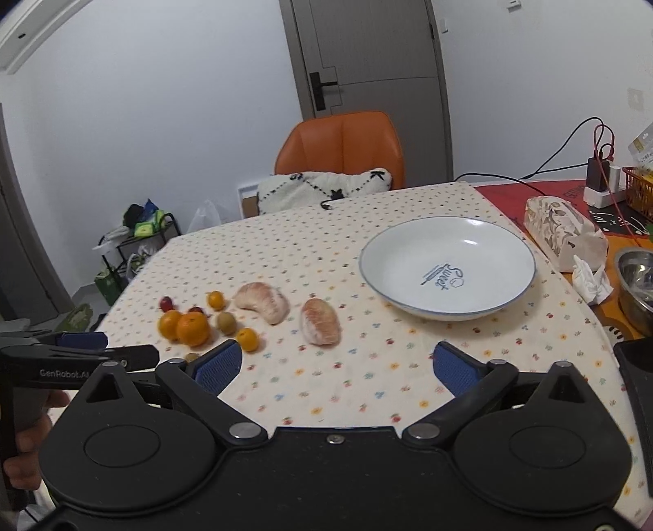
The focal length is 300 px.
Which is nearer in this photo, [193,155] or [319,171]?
[319,171]

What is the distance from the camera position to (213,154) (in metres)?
1.713

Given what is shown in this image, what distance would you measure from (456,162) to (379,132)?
1.023 m

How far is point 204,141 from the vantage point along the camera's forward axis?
1.665m

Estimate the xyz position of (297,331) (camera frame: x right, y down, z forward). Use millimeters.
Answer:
(-41, 68, 330)

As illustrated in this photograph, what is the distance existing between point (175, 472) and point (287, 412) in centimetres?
22.2

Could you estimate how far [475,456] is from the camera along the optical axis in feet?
0.149

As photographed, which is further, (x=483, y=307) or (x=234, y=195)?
(x=234, y=195)

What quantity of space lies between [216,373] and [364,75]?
6.041 ft

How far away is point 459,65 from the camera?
1.285 m

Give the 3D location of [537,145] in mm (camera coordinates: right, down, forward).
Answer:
(767, -472, 902)

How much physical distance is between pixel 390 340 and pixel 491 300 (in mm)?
120

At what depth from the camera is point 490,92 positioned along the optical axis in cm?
109.9

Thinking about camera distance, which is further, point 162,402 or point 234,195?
point 234,195

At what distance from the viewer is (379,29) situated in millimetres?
1357

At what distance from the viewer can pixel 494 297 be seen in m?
0.301

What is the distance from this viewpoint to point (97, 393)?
63 mm

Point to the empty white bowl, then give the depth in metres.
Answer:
[510,241], 0.341 metres
